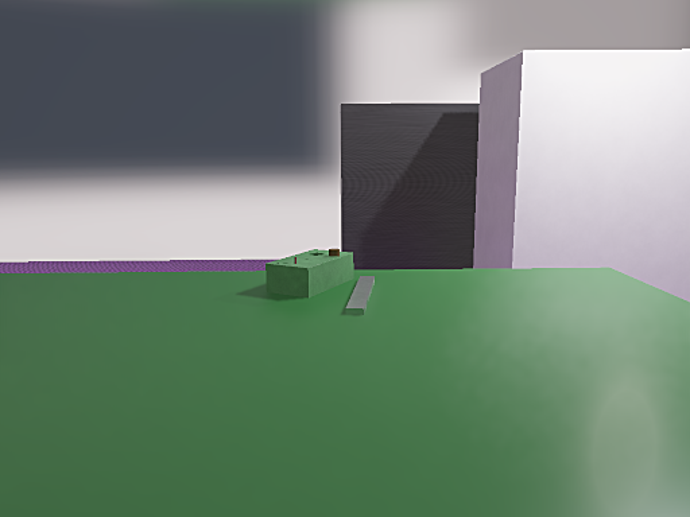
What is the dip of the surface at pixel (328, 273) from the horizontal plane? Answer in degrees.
90 degrees.

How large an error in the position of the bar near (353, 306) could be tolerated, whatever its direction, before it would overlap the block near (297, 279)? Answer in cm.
2.0 cm.

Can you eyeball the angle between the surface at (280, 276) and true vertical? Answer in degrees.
0 degrees.

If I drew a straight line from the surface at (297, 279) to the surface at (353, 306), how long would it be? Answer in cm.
14.6 cm.

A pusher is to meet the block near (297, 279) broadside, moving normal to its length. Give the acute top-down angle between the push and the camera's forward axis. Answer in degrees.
61 degrees.

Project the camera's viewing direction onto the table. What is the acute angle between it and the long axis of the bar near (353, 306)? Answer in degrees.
7 degrees.

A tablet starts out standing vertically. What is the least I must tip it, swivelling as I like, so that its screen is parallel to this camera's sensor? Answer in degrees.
11 degrees.

